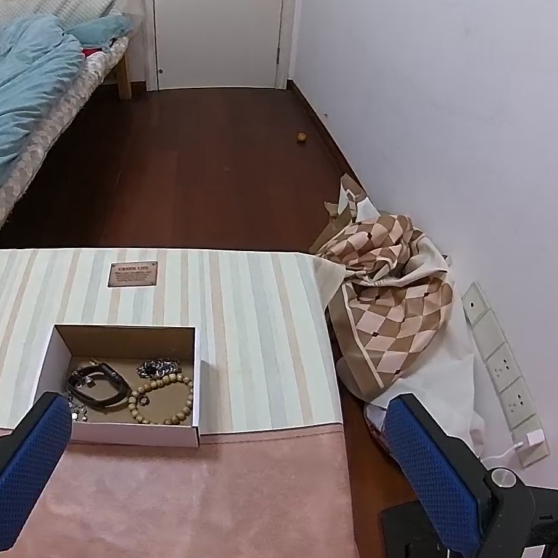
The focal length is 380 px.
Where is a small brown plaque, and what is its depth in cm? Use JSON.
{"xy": [139, 273], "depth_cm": 56.8}
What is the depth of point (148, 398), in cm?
43.1
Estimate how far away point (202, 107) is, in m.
2.050
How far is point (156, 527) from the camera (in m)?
0.335
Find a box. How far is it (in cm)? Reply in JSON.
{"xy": [75, 345], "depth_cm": 44.6}
